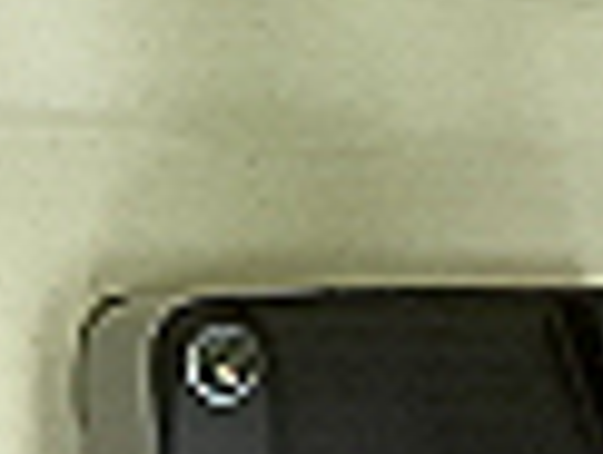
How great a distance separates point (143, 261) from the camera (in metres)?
0.94

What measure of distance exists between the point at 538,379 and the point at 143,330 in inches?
14.26

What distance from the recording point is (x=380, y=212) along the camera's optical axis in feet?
3.52

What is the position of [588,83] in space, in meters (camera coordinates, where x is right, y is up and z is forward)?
(0.410, 0.205, 1.264)

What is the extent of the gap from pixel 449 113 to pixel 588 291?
14.88 inches

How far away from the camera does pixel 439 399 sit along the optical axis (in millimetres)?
754

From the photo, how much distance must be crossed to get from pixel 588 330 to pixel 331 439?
0.948 feet

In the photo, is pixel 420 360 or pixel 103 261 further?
pixel 103 261

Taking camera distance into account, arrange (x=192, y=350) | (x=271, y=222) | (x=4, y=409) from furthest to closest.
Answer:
(x=271, y=222), (x=4, y=409), (x=192, y=350)

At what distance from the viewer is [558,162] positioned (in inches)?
47.53

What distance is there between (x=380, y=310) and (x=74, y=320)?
0.34 meters

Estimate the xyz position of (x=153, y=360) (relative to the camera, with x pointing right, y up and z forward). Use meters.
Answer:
(-0.103, -0.093, 0.637)

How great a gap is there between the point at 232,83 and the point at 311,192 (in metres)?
0.15

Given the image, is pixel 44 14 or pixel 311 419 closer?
pixel 311 419

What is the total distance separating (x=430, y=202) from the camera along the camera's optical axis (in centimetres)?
110.7

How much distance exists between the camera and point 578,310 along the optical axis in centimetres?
83.0

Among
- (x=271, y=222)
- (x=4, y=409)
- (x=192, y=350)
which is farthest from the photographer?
(x=271, y=222)

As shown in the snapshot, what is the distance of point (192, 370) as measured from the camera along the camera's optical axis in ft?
2.10

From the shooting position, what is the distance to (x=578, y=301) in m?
0.83

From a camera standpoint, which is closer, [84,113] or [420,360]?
[420,360]

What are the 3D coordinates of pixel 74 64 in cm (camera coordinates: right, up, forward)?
(-24.2, 17.5, 96.1)

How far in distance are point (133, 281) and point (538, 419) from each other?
1.384 feet

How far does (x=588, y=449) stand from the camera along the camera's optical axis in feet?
2.59
